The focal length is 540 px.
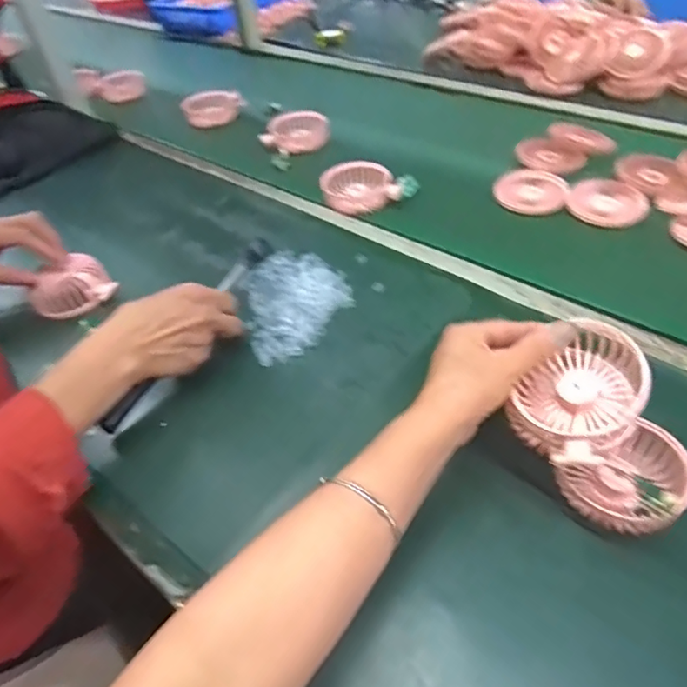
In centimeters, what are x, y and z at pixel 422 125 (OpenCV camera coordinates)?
(16.0, -44.2, 109.6)

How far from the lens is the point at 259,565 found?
1.009 ft

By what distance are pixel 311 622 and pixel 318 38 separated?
4.172ft

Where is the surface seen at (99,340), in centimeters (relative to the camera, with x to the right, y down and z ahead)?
(-20.1, -0.3, 44.5)

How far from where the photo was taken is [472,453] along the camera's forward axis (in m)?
0.436

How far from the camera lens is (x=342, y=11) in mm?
1631

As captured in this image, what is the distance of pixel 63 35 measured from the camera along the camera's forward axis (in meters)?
1.406

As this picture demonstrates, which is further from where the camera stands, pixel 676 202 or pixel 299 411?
pixel 676 202

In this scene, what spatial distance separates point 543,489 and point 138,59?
1659 mm

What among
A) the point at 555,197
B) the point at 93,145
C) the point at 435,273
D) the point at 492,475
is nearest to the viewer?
the point at 492,475

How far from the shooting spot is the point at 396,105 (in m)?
1.145

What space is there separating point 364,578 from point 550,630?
5.37 inches

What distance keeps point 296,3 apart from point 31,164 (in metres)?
0.965

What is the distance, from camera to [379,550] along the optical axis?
0.326 meters

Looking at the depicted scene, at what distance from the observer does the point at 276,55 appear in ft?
4.293

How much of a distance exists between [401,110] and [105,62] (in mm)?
914

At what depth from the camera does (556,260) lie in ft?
2.208

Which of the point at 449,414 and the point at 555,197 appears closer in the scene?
the point at 449,414

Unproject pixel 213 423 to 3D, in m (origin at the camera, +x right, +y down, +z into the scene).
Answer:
(-0.124, 0.076, 0.514)

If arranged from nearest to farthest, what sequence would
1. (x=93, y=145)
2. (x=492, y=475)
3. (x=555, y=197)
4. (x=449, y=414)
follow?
(x=449, y=414) < (x=492, y=475) < (x=555, y=197) < (x=93, y=145)

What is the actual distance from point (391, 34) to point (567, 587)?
1.573 meters

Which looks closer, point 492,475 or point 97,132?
point 492,475

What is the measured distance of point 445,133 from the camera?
1.051m
